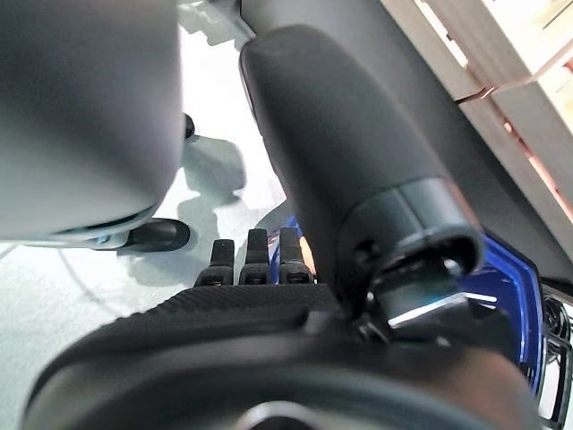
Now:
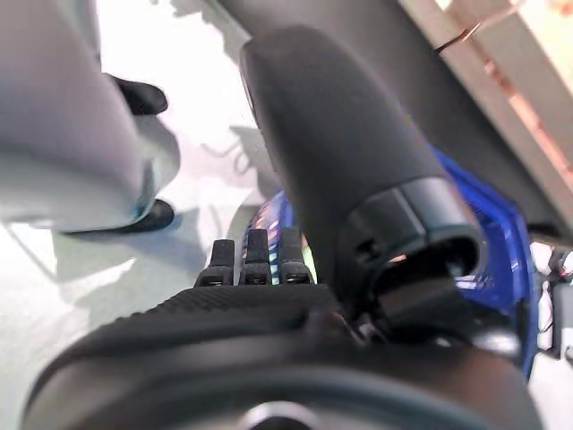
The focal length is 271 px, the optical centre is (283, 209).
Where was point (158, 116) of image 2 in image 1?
[186, 141]
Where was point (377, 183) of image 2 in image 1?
on the gripper
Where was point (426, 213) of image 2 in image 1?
on the gripper
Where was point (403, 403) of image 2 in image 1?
on the gripper
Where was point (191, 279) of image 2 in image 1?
hidden
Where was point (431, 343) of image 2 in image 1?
on the gripper
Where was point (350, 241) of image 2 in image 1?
on the gripper
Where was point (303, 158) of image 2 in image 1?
on the gripper
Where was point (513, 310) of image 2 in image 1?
hidden
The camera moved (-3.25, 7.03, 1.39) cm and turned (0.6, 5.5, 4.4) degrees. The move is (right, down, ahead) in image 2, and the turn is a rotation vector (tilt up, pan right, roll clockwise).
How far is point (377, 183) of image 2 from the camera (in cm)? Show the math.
In image 1: it moves with the camera, so can't triangulate
Depth by eye ≈ 5.3 cm
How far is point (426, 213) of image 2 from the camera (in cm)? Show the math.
In image 1: it moves with the camera, so can't triangulate
Depth by eye ≈ 4.9 cm
